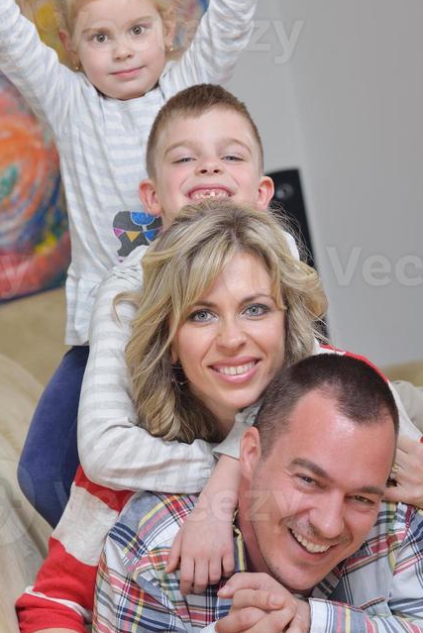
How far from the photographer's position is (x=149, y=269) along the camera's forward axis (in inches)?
63.4

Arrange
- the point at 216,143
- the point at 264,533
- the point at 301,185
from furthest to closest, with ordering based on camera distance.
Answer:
1. the point at 301,185
2. the point at 216,143
3. the point at 264,533

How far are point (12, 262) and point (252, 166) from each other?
144cm

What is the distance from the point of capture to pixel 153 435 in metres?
1.60

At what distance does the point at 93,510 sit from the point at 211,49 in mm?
899

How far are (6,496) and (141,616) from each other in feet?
1.70

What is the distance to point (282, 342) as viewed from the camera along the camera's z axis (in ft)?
5.23

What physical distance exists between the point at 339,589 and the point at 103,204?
853 millimetres

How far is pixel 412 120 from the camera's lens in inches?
133

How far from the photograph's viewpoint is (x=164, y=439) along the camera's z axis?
1588 mm

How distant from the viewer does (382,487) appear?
1400mm

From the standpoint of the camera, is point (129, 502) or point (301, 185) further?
point (301, 185)

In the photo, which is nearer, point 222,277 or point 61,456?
point 222,277

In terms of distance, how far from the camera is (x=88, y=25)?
195 cm

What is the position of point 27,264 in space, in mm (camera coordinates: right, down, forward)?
(-528, -147, 3131)

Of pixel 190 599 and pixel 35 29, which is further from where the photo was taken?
pixel 35 29

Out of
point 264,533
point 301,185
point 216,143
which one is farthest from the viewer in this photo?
point 301,185

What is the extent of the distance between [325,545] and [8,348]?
1719 millimetres

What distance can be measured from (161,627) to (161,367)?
0.36 meters

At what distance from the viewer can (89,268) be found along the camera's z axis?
2.06 metres

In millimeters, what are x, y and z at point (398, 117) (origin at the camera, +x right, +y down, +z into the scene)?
(583, -621, 3425)

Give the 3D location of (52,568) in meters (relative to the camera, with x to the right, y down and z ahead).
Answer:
(-0.23, 0.37, 1.62)

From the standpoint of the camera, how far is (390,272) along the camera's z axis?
11.7 feet
